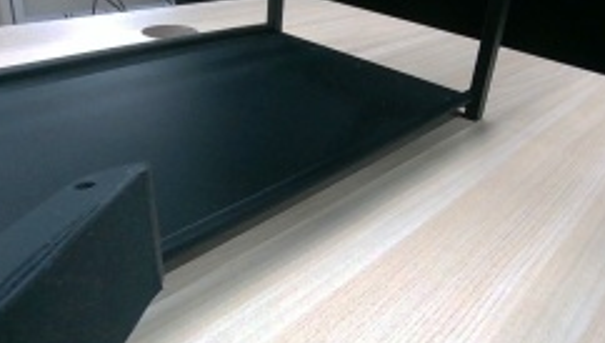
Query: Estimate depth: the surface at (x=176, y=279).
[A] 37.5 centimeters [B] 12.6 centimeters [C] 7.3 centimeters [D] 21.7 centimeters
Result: [D]
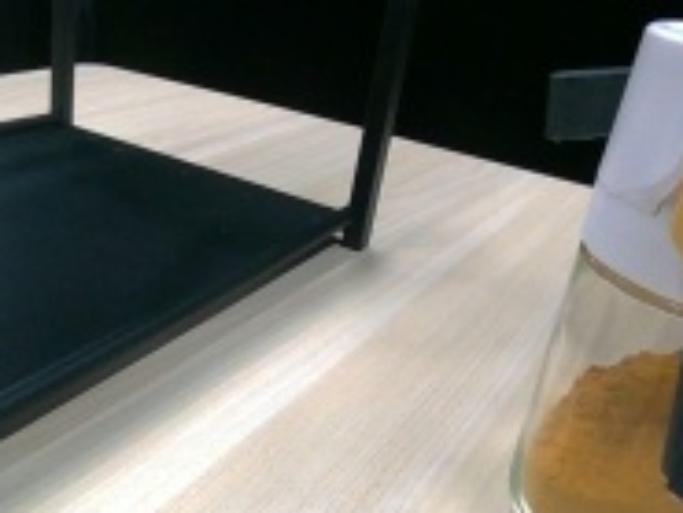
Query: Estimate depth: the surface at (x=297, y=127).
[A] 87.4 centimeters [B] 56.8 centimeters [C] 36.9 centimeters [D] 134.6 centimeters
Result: [B]
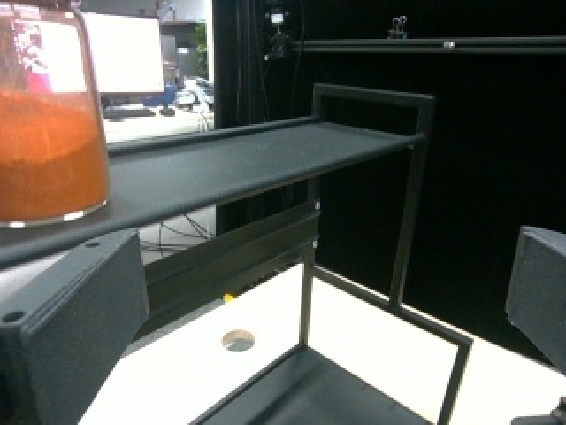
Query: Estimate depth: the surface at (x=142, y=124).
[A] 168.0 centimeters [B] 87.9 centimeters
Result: [A]
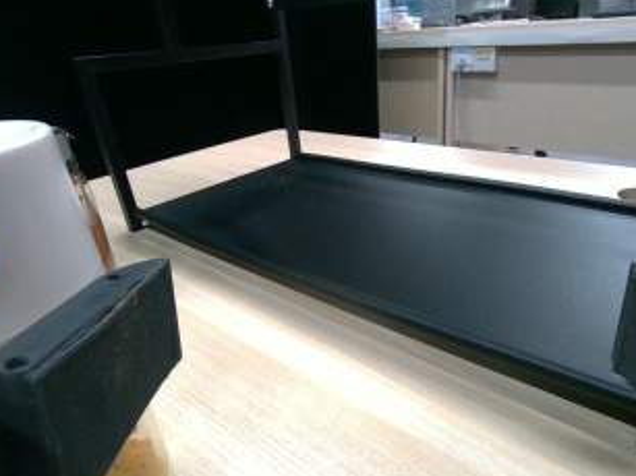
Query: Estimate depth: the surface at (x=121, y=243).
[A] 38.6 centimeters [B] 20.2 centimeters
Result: [A]
